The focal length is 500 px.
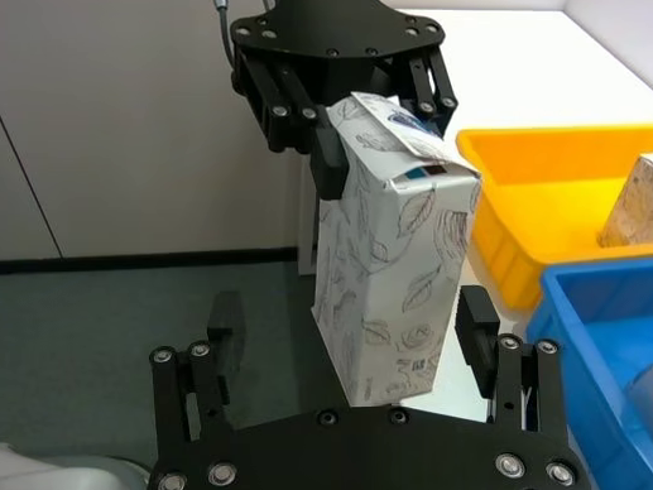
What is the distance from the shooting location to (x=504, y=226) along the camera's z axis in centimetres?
40.6

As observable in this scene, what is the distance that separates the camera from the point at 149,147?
1.191 metres

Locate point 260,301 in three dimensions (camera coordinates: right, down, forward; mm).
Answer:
(-183, 157, 1390)

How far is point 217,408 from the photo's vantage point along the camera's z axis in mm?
138

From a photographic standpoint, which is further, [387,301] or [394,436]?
[387,301]

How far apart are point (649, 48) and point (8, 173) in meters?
1.344

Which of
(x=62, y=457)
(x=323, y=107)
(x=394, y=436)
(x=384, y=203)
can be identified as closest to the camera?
(x=394, y=436)

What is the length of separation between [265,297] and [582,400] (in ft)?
3.662

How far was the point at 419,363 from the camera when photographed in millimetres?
193

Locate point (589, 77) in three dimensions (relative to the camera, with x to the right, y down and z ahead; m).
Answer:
(0.396, -0.252, 0.739)

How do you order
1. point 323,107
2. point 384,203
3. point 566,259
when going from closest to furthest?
point 384,203 < point 323,107 < point 566,259

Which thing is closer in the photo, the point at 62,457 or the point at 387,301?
the point at 387,301

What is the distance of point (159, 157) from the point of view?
3.986 ft

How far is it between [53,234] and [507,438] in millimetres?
1478

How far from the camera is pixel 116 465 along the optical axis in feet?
2.806

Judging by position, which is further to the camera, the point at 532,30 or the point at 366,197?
the point at 532,30

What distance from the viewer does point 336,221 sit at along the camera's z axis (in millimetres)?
190

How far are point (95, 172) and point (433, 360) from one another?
4.007 feet

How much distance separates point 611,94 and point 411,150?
0.697 meters

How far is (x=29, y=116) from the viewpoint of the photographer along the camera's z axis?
110.4 centimetres

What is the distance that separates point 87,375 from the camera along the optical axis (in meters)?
1.228

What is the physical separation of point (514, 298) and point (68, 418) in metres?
1.113

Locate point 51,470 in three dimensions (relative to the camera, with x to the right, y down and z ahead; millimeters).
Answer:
(-359, 294, 642)
